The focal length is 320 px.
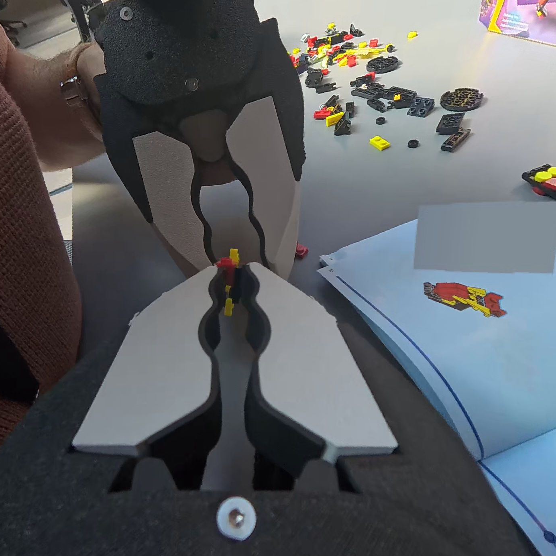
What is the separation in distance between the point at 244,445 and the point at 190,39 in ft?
0.634

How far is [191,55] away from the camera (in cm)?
14.7

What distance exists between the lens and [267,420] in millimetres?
68

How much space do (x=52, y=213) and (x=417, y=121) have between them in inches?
12.04

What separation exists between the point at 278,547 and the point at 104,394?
0.047m

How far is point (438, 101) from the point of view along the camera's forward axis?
12.93 inches

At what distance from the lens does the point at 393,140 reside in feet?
0.986

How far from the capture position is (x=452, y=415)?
5.50 inches

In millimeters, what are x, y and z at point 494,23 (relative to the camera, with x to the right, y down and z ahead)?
(219, -263, 390)

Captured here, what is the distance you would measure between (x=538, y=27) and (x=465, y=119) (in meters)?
0.145

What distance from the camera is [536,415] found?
0.146 metres

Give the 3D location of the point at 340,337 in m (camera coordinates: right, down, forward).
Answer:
(0.016, 0.017, 0.092)

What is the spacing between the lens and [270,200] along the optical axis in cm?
15.7

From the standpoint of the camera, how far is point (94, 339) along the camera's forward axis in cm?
20.9

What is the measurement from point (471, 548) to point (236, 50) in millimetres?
180

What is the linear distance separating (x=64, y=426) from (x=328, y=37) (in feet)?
1.810

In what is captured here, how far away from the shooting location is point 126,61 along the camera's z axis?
0.145m

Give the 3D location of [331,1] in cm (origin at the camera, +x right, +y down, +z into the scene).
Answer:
(7.7, -44.9, 57.2)
